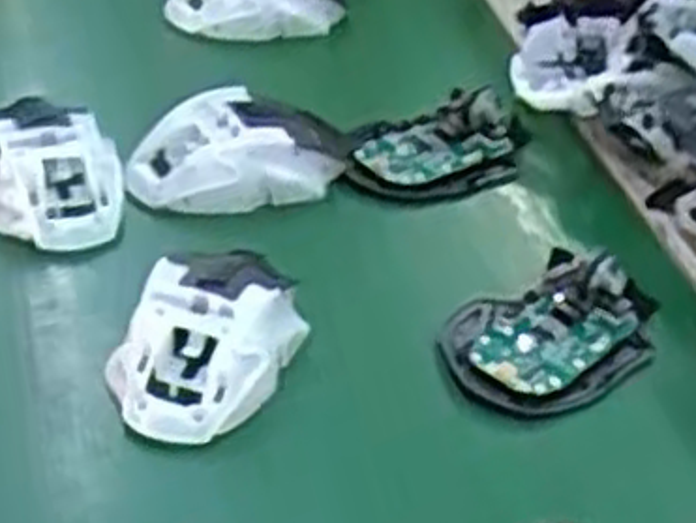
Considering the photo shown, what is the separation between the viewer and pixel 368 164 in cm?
68.3

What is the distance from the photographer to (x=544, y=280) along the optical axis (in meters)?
0.62

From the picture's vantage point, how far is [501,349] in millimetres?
578

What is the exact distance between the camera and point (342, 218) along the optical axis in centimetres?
66.2

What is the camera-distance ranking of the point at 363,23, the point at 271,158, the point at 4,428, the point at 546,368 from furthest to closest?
1. the point at 363,23
2. the point at 271,158
3. the point at 546,368
4. the point at 4,428

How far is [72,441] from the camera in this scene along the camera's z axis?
1.720ft

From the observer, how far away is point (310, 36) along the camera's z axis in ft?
2.64

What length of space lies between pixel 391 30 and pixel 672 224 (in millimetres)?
268

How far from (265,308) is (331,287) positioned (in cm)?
6.5

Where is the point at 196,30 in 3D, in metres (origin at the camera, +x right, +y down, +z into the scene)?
(-0.092, -0.140, 0.806)

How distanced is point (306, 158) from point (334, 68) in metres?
0.18

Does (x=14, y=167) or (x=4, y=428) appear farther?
(x=14, y=167)

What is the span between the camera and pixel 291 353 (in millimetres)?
562

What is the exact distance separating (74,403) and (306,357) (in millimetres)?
101

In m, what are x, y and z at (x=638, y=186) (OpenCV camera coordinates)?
(0.159, -0.041, 0.727)

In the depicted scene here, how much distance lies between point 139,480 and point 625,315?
0.24 m

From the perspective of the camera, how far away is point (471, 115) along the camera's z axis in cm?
72.0

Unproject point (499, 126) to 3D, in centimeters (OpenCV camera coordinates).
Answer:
(8.3, -7.3, 72.3)

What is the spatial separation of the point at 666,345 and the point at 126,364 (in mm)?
250

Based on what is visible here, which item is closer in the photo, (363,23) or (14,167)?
(14,167)

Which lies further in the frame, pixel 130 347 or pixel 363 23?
pixel 363 23

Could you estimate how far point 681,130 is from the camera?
26.80 inches

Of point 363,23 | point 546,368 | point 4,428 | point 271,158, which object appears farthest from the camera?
point 363,23
